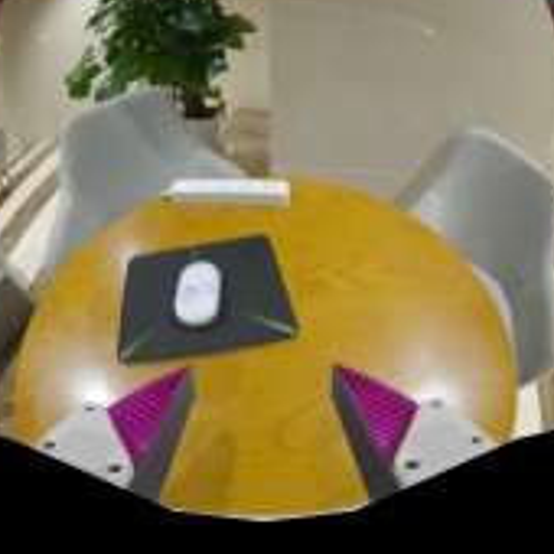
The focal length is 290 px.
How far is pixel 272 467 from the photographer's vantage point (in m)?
0.261

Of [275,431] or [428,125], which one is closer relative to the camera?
[275,431]

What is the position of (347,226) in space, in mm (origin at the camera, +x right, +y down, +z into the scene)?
(130, -92, 510)

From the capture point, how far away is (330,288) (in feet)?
1.373

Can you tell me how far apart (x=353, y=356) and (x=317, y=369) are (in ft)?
0.165

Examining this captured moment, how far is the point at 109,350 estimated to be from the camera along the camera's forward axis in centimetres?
33.8

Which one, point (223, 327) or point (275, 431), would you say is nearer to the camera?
point (275, 431)

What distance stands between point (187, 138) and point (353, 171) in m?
0.665

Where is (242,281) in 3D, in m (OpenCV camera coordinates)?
(-0.050, 0.007, 0.420)

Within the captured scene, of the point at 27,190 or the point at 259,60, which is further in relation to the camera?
the point at 259,60

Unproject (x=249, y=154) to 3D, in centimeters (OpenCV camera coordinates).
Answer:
(-25.3, -114.3, 249.7)

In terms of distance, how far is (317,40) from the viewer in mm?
625

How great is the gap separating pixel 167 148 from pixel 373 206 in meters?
0.854

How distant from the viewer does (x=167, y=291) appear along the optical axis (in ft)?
1.325

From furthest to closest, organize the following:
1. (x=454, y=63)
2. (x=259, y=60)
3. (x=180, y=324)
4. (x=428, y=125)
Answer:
(x=259, y=60)
(x=428, y=125)
(x=454, y=63)
(x=180, y=324)

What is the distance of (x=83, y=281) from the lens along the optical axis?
40.8cm

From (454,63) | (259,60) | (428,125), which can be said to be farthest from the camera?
(259,60)

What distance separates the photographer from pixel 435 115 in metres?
0.795

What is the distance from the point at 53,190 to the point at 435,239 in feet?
9.849

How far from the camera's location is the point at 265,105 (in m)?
3.431

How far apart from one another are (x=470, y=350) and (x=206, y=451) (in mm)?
386

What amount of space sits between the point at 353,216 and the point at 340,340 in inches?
10.46

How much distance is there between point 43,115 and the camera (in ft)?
9.304
